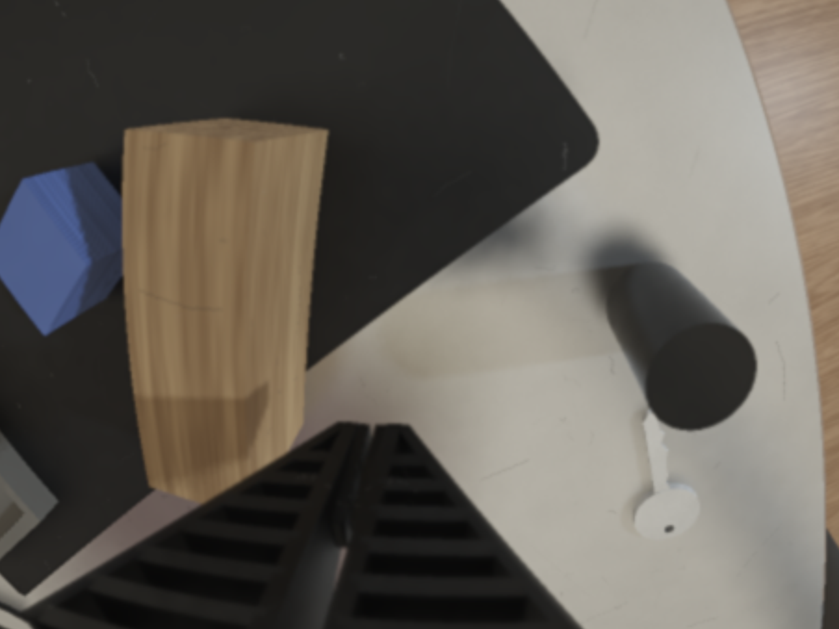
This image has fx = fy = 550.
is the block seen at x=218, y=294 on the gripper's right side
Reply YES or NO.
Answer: NO
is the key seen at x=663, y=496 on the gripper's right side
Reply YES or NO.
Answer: YES
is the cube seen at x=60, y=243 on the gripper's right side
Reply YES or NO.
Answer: NO
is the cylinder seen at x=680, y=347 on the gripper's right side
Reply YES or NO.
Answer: YES
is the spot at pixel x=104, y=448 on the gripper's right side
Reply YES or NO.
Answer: NO
